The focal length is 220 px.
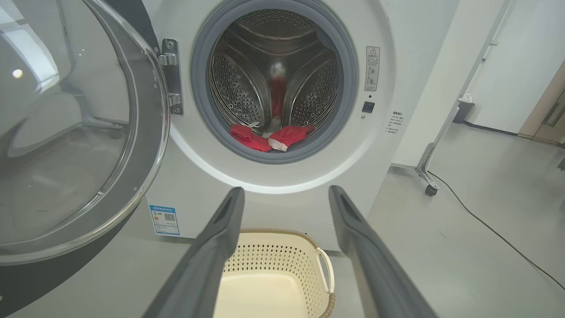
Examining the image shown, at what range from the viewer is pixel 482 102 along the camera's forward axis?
226.2 centimetres

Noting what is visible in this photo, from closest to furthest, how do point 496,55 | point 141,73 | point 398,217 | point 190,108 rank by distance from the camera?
point 141,73
point 190,108
point 398,217
point 496,55

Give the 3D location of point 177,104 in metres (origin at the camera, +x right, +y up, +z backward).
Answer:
(-0.209, 0.124, -0.419)

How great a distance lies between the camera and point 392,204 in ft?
3.077

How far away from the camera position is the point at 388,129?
0.443 m

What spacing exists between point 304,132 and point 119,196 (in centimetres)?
35.2

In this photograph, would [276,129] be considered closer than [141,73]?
No

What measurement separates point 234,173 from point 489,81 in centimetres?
295.7

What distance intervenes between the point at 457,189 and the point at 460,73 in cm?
58.8

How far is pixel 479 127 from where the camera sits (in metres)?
2.389

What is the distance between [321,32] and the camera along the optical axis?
0.377 metres

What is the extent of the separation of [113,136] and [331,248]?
59.1cm

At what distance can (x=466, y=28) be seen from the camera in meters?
0.809

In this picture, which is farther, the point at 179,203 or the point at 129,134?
the point at 179,203

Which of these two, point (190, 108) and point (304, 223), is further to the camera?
point (304, 223)

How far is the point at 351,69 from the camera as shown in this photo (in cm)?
39.0

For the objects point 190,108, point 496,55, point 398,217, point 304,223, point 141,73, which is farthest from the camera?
point 496,55

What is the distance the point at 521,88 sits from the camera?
83.83 inches

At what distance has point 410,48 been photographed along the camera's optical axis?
1.200 ft

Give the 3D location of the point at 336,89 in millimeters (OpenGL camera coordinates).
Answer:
(103, 154, -425)

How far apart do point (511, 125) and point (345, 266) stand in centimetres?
298.5

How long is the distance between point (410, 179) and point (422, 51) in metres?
0.927

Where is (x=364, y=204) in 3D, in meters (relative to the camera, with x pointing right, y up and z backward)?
(0.204, -0.092, -0.545)
